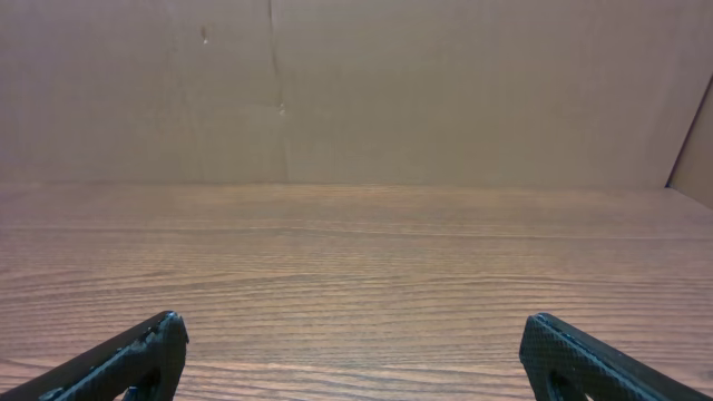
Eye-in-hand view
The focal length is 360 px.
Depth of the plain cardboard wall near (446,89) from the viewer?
0.562 m
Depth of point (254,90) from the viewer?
0.567 m
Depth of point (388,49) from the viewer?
0.535 m
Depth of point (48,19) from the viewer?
0.520 m
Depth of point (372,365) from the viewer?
0.301 m
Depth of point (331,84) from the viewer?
0.560 m
